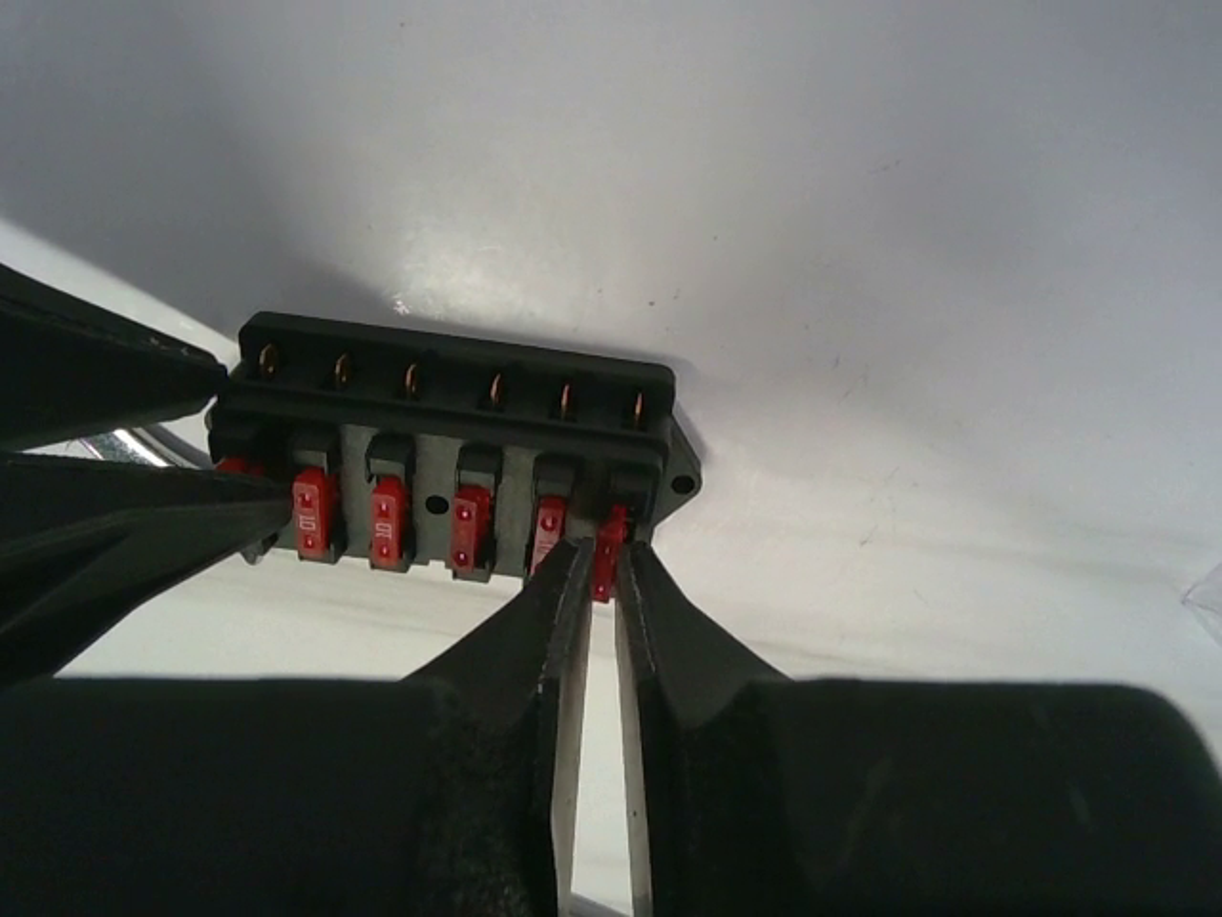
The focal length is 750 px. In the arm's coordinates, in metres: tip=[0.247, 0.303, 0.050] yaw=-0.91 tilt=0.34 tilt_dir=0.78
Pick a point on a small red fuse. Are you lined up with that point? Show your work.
Small red fuse: at (472, 501)
Where the gripper would land: (590, 535)
Error right in the picture ≈ -0.022 m
Error up in the picture ≈ 0.011 m
Picture right, in the arm's axes = (cos(yaw), sin(yaw)) = (cos(-0.91), sin(-0.91)) = (0.614, -0.790)
Picture up, in the arm's axes = (-sin(yaw), cos(yaw)) = (0.790, 0.614)
Move = error right · picture right + error up · picture up = -0.022 · (0.614, -0.790) + 0.011 · (0.790, 0.614) = (-0.005, 0.024) m
New position = tip + move = (0.247, 0.303) + (-0.005, 0.024) = (0.242, 0.327) m
Length of the move = √((-0.005)² + 0.024²) = 0.025 m
Lined up (within 0.02 m)? 0.025 ≥ 0.02, so no
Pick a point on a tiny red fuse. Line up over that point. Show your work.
Tiny red fuse: at (316, 491)
Where the gripper would land: (590, 535)
Error right in the picture ≈ -0.052 m
Error up in the picture ≈ 0.014 m
Picture right, in the arm's axes = (cos(yaw), sin(yaw)) = (cos(-0.91), sin(-0.91)) = (0.614, -0.790)
Picture up, in the arm's axes = (-sin(yaw), cos(yaw)) = (0.790, 0.614)
Move = error right · picture right + error up · picture up = -0.052 · (0.614, -0.790) + 0.014 · (0.790, 0.614) = (-0.021, 0.050) m
New position = tip + move = (0.247, 0.303) + (-0.021, 0.050) = (0.226, 0.353) m
Length of the move = √((-0.021)² + 0.050²) = 0.054 m
Lined up already (within 0.02 m)? 0.054 ≥ 0.02, so no
